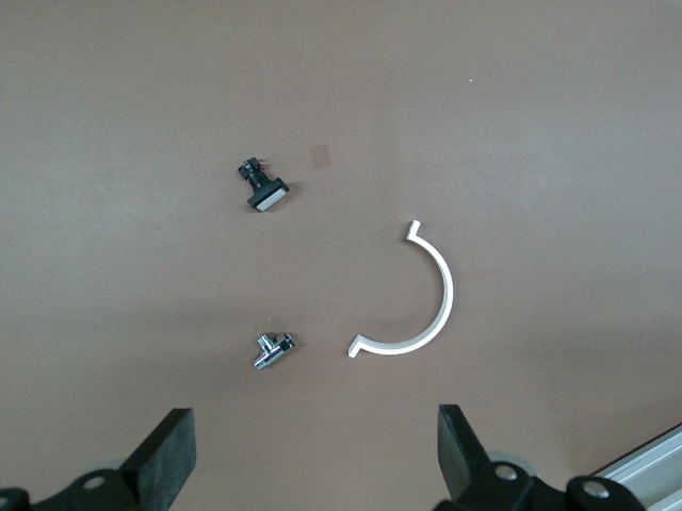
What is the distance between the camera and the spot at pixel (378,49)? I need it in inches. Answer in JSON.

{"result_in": 20.8}

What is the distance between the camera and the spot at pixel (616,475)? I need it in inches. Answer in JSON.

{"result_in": 21.0}

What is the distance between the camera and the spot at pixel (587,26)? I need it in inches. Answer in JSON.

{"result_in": 20.5}

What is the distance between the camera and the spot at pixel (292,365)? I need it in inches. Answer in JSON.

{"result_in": 22.0}

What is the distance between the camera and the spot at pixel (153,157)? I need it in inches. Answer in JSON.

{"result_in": 21.4}

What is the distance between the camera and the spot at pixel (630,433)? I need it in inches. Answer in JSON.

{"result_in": 21.7}

